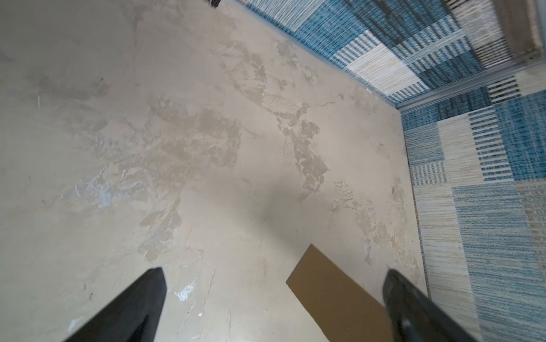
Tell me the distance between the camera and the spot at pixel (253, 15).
45.0 cm

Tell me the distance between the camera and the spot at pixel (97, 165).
25.8 cm

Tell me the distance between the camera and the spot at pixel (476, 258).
67.4 cm

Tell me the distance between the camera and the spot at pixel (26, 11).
23.4 cm

